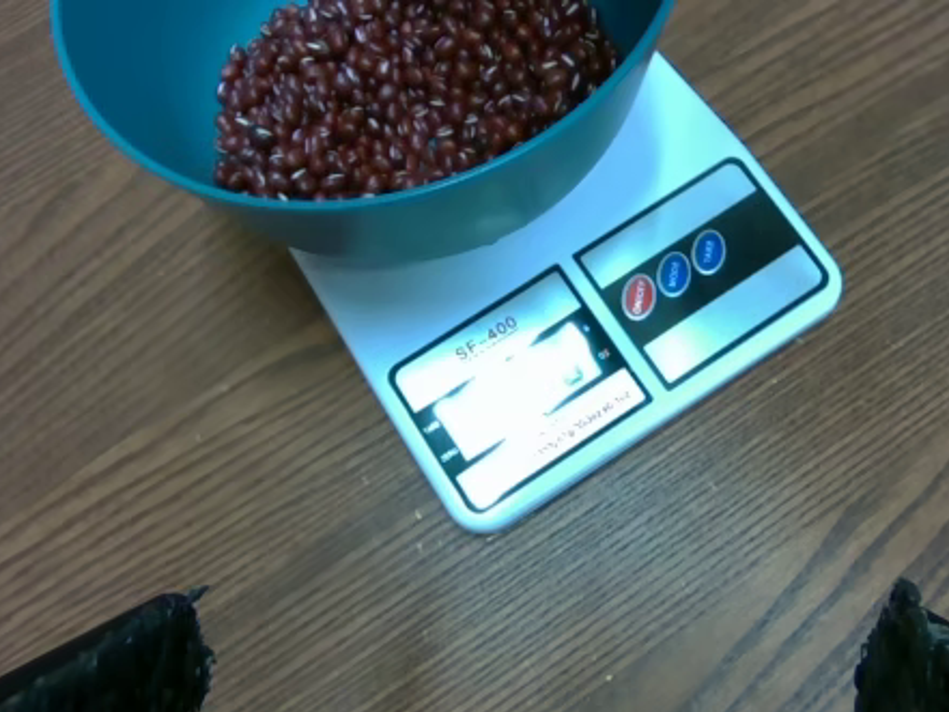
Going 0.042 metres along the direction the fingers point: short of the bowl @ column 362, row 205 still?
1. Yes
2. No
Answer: 1
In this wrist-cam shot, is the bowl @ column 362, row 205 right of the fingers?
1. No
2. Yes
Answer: 1
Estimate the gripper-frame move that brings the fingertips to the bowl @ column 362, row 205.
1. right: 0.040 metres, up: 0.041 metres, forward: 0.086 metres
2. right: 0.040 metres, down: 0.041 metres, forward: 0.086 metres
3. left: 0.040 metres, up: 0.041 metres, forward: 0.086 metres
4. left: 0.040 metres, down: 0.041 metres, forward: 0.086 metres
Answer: 3
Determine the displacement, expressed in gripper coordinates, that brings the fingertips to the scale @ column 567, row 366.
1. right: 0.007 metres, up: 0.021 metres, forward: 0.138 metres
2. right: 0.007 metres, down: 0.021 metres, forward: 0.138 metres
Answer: 2
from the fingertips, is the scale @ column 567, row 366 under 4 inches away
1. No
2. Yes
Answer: 1
